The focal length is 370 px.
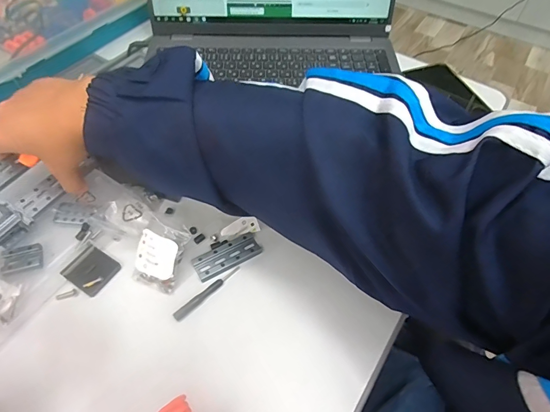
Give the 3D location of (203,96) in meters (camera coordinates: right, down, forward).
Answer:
(-0.049, -0.075, 0.256)

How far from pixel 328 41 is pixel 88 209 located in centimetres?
40.3

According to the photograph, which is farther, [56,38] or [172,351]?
[56,38]

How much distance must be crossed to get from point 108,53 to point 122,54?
20 mm

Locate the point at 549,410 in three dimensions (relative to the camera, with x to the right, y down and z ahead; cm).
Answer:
(12.0, 9.0, 16.4)

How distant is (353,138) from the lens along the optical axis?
217 mm

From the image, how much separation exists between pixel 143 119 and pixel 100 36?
38.0 centimetres

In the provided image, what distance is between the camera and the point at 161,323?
1.075ft

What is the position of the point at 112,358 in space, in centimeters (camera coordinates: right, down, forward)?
(-13.5, 12.7, 31.1)

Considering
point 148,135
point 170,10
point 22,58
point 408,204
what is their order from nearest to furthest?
point 408,204
point 148,135
point 22,58
point 170,10

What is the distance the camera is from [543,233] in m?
0.16

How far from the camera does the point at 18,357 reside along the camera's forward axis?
304 millimetres

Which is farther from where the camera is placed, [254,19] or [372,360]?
[254,19]

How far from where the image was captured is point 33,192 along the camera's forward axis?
1.216 feet

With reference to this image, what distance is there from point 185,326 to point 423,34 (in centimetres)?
180.6

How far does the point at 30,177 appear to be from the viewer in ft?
1.24

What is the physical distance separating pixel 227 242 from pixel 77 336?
5.98 inches

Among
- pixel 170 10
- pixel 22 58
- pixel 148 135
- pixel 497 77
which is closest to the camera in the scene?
pixel 148 135

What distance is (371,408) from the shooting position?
1.419ft

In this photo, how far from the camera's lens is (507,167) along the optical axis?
17.1 centimetres

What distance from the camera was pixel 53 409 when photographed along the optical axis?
28.4cm

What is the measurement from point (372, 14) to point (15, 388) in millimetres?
602

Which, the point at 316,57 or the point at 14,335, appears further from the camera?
the point at 316,57
